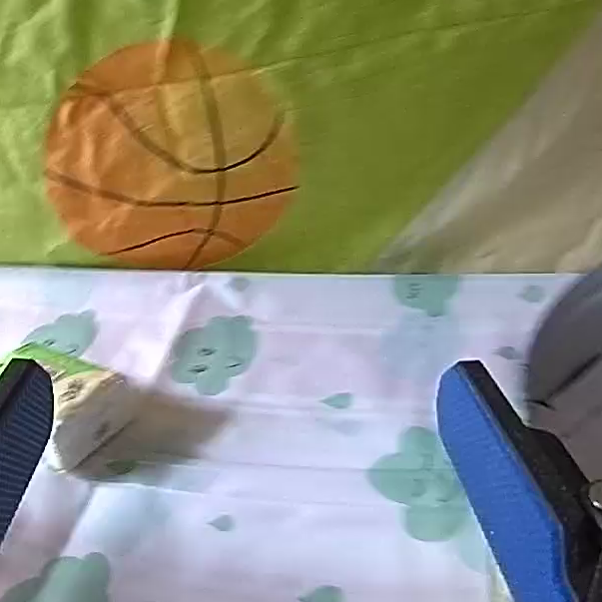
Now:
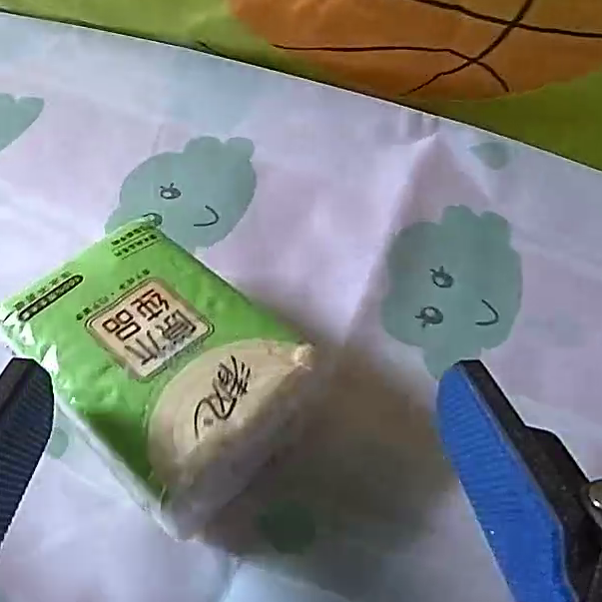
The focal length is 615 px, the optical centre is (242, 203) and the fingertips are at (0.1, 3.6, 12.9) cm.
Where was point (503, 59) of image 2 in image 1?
[226, 225]
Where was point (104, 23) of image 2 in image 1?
out of view
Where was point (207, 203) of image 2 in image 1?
[70, 343]
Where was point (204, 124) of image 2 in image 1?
[65, 307]
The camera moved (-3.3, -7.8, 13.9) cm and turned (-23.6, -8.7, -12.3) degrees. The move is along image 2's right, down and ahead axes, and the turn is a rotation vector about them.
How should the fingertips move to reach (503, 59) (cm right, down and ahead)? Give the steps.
Same point in image 1: (226, 225)
Lens distortion: too large to triangulate
Depth ≈ 19.2 cm
Right of the camera ≈ 8.9 cm
Down from the camera ≈ -4.9 cm
Offset = (right, down, depth) − fingertips = (8.9, -4.9, 19.2) − (0.1, 3.6, 12.9) = (8.8, -8.5, 6.3) cm
Is that point where the fingertips would close? no
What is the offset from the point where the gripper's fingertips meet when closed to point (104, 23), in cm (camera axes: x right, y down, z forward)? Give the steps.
Same point in image 1: out of view, so can't triangulate
Depth ≈ 25.6 cm
Right of the camera ≈ -6.0 cm
Down from the camera ≈ -7.9 cm
Offset = (right, down, depth) − fingertips = (-6.0, -7.9, 25.6) − (0.1, 3.6, 12.9) = (-6.1, -11.5, 12.7) cm
Is that point where the fingertips would close? no
